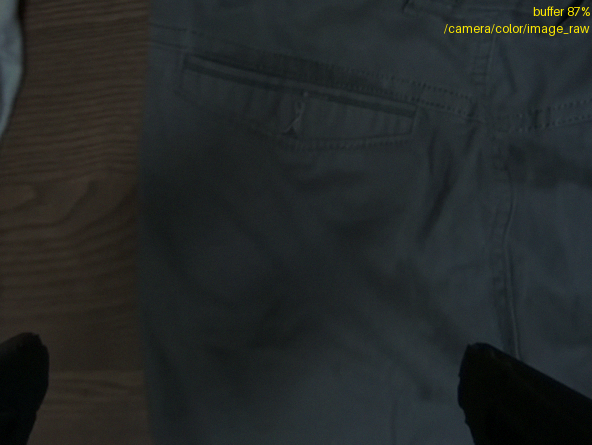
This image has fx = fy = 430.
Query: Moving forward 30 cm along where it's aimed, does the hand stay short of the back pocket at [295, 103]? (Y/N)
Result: N
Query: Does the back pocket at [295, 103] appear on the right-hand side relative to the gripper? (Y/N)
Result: Y
